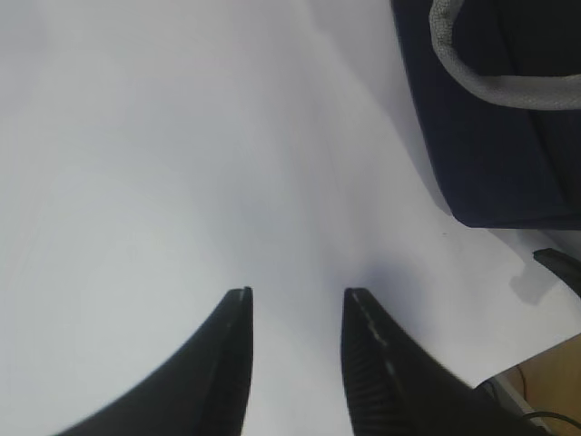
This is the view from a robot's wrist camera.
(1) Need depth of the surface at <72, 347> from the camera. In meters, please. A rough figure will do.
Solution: 0.33
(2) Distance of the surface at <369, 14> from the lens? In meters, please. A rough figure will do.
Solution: 0.37
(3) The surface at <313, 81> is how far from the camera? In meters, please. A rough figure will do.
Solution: 0.36
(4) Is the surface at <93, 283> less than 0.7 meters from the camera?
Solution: Yep.
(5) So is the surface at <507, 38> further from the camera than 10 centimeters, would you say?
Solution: Yep.
